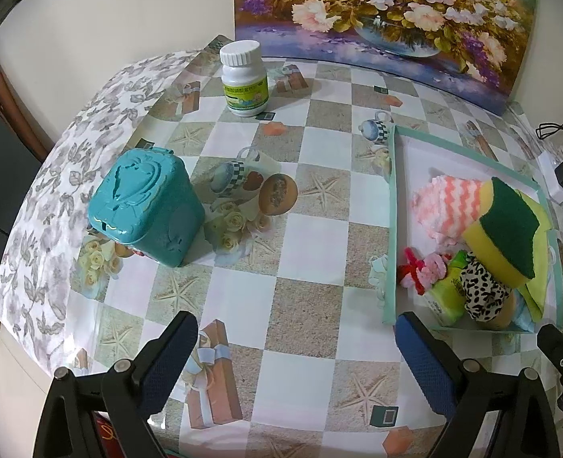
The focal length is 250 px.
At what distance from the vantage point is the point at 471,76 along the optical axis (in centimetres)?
30.9

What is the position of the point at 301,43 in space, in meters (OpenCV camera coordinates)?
(0.032, -0.353, 0.369)

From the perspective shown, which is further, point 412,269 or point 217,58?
point 217,58

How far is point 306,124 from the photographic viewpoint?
0.304m

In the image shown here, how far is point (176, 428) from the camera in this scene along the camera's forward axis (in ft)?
0.496

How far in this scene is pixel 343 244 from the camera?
0.230 meters

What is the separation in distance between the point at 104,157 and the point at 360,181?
378mm

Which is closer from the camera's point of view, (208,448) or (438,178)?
(208,448)

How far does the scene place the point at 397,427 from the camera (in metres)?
0.143

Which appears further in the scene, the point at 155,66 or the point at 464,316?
the point at 155,66

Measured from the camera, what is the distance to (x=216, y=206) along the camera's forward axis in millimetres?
254

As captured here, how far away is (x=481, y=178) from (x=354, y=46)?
320 millimetres

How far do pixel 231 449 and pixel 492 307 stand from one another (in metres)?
0.251

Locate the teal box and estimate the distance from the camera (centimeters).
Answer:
[143,206], 15.6 centimeters

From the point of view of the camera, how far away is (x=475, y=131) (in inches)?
11.90

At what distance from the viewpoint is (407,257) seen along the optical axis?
0.669 feet

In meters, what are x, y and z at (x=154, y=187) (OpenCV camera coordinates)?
(-0.093, -0.031, 0.162)

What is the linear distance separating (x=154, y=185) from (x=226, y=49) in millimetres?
197
